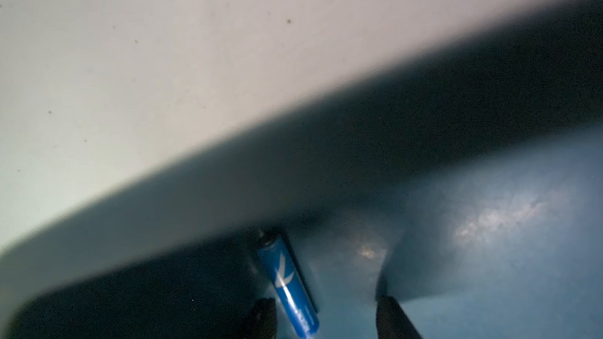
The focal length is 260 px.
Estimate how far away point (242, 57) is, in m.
0.079
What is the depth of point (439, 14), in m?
0.064
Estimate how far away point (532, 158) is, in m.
0.070
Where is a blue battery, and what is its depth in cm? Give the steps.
Location: (272, 248)
Edge pixels: (265, 233), (309, 337)
Apparent size = sqrt((309 - 265)^2 + (337 - 233)^2) = 113 px
Real size ≈ 4.5 cm
Distance = focal length * real size / apparent size = 260 * 4.5 / 113 = 10.4 cm
